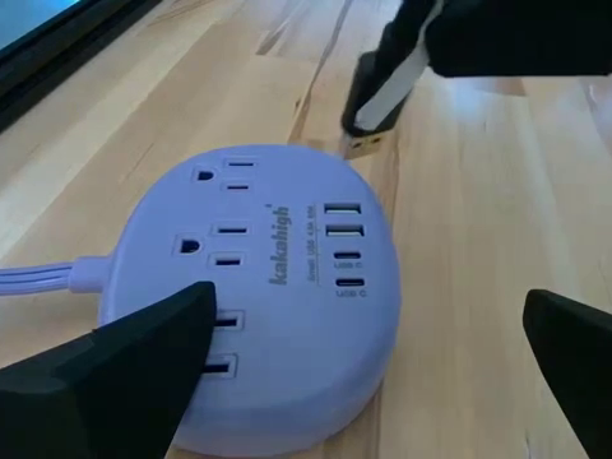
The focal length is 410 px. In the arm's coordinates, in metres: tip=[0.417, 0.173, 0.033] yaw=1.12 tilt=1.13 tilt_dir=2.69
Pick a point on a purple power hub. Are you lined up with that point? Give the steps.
Purple power hub: at (259, 221)
Going straight down, the gripper lands at: (371, 315)
Offset right in the picture ≈ -0.034 m
Offset up in the picture ≈ 0.033 m
Picture right, in the arm's axes = (cos(yaw), sin(yaw)) = (cos(1.12), sin(1.12)) = (0.436, 0.900)
Picture up, in the arm's axes = (-sin(yaw), cos(yaw)) = (-0.900, 0.436)
Move = offset right · picture right + offset up · picture up = -0.034 · (0.436, 0.900) + 0.033 · (-0.900, 0.436) = (-0.045, -0.016) m
Goal = tip + move = (0.417, 0.173) + (-0.045, -0.016) = (0.372, 0.157) m
Distance to move = √((-0.045)² + (-0.016)²) = 0.048 m
Lined up (within 0.02 m)? 0.048 ≥ 0.02, so no
